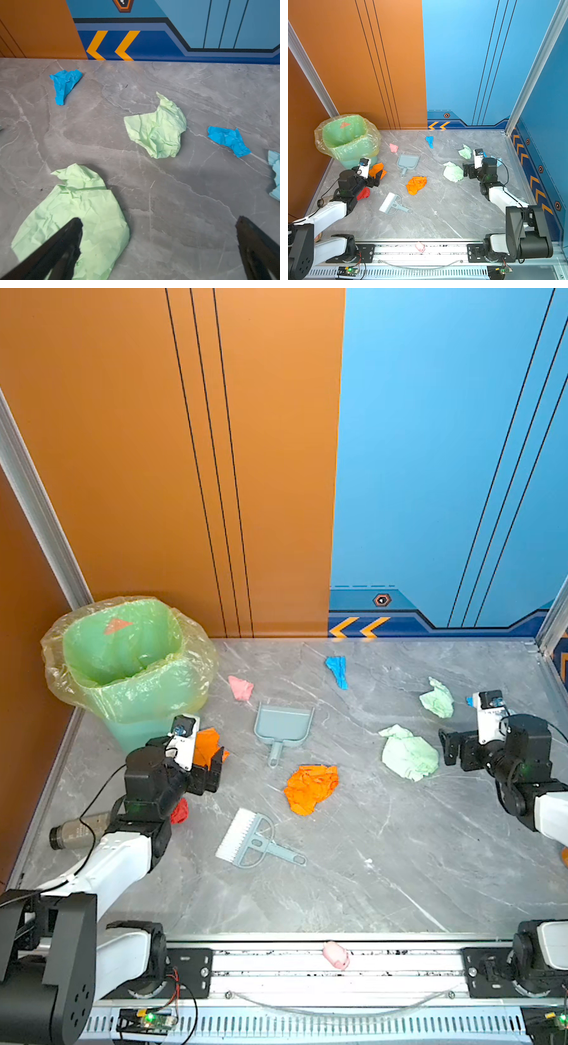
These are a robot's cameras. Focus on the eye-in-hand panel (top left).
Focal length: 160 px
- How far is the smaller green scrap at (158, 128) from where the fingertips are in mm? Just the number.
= 150
